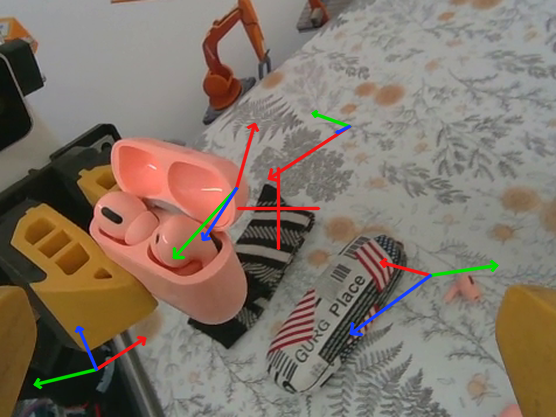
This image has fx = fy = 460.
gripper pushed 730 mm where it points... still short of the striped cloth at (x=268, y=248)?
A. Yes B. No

B. No

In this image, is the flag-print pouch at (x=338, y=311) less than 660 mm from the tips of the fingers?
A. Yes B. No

A. Yes

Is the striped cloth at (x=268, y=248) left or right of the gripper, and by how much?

Right 5 mm

